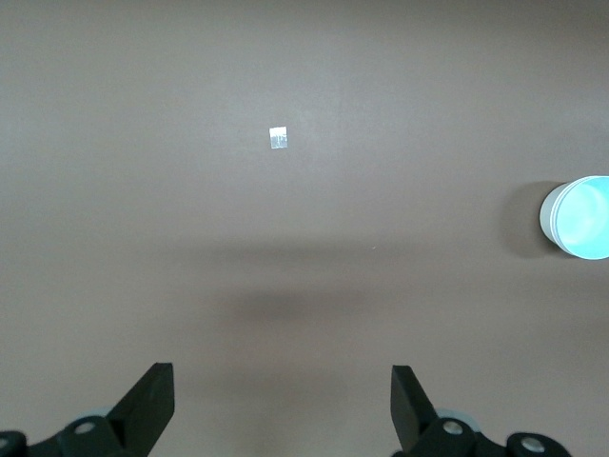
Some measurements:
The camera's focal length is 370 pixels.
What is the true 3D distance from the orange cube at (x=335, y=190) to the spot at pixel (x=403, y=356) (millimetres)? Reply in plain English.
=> I can't see the orange cube here.
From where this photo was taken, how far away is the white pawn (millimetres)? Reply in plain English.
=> I can't answer that: there isn't a white pawn in the photo.
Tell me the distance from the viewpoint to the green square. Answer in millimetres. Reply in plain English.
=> I'd need a view that shows the green square, and this one doesn't.
